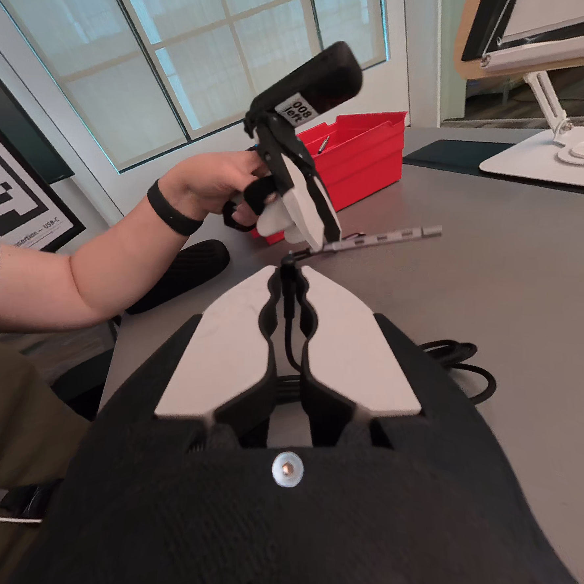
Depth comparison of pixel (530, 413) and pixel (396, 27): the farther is pixel (396, 27).
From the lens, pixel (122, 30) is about 2007 mm away.
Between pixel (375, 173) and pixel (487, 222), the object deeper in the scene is pixel (375, 173).
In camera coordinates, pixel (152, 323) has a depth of 380 mm.
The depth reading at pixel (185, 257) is 474 mm.
